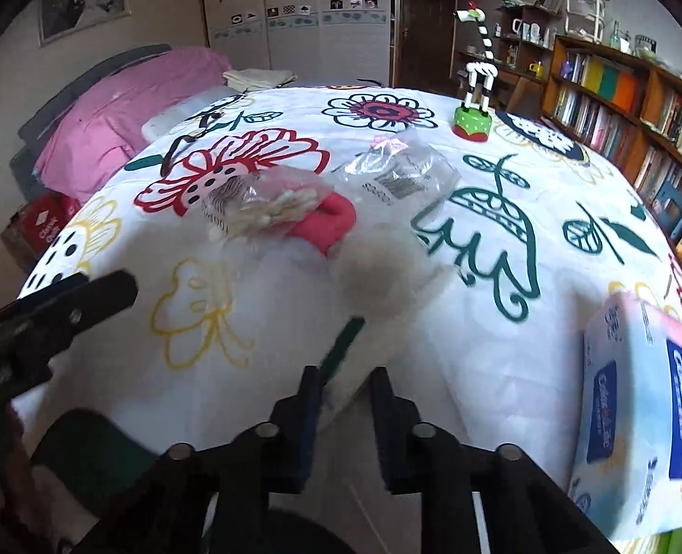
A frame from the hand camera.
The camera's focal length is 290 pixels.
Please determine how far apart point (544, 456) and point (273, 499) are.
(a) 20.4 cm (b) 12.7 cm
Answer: b
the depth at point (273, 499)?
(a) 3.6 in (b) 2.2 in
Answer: a
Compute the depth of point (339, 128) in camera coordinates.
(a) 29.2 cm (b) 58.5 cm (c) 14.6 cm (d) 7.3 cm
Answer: a
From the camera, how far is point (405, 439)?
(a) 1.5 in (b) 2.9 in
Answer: b
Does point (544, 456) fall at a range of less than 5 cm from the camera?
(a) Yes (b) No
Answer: b
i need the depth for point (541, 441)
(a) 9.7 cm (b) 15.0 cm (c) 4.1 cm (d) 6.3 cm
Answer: a
